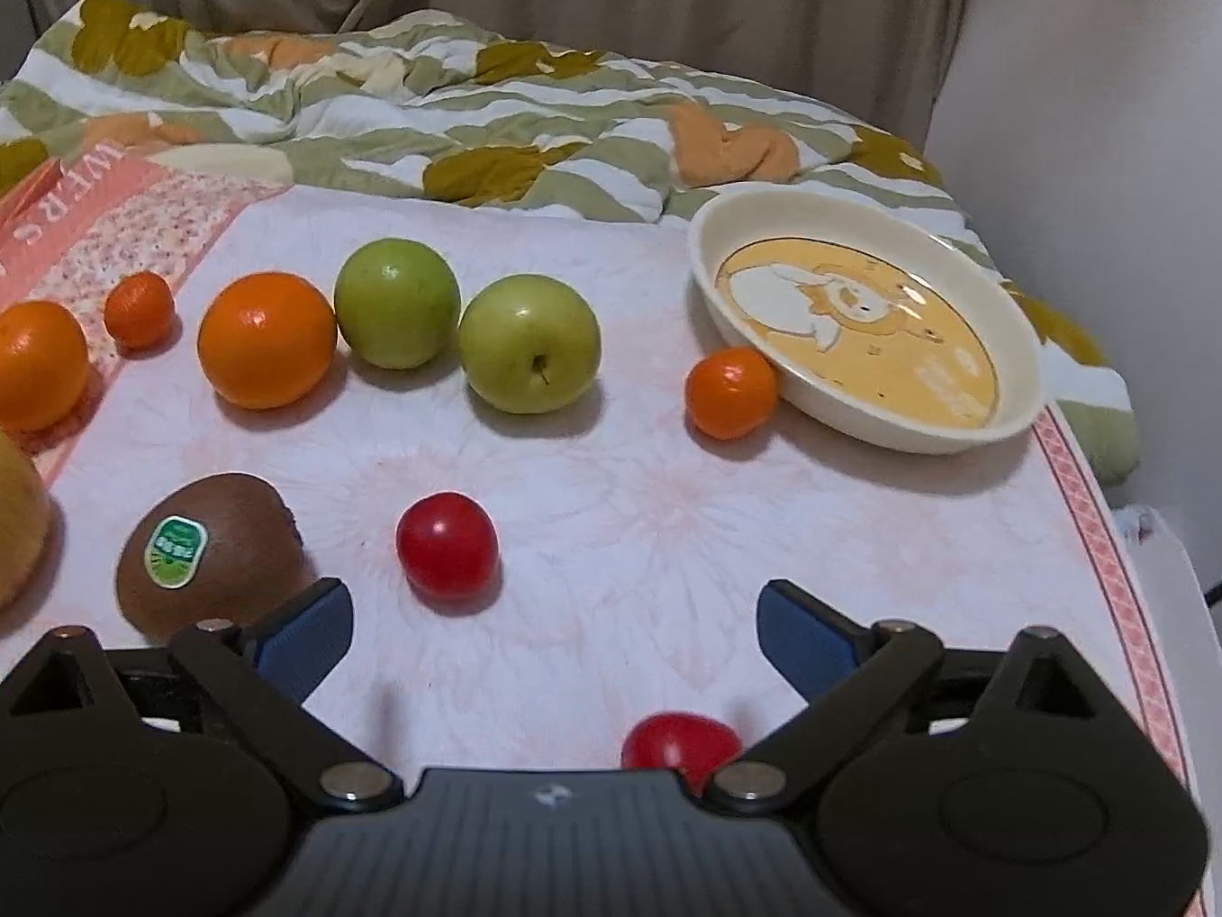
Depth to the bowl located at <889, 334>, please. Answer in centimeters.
Maybe 32.0 centimeters.
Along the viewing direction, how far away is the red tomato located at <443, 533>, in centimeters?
Somewhere near 19.7 centimeters.
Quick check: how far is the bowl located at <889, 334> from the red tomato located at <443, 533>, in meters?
Estimated: 0.257 meters.
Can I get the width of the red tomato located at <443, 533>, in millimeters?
30 millimeters
